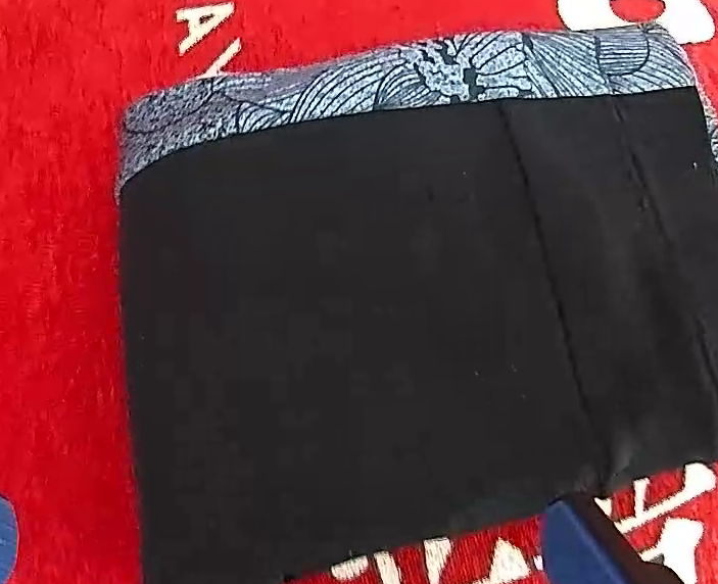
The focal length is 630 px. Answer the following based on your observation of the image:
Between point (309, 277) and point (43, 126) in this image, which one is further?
point (43, 126)

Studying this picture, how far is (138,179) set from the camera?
24.1 cm

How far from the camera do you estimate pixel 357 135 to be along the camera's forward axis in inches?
9.36

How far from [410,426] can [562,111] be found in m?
0.142

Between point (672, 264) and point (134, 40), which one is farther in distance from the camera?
point (134, 40)

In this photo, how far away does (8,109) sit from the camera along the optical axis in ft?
1.067

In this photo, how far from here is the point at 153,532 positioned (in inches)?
8.32

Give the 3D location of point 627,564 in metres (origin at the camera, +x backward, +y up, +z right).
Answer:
(-0.090, -0.044, 0.046)

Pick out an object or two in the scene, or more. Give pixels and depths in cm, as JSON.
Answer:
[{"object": "pants", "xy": [424, 310], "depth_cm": 22.4}, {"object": "grey-blue waistband", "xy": [414, 86], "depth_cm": 24.4}]

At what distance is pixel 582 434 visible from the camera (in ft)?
0.716

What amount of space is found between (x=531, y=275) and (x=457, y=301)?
0.103ft

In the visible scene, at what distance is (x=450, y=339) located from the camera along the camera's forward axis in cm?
22.3

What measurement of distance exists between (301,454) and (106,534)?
141 millimetres

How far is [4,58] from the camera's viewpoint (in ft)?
1.086

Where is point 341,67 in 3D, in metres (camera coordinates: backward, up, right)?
(-0.244, 0.091, -0.005)

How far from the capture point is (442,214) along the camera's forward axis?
233 mm

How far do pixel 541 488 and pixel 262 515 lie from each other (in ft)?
0.330
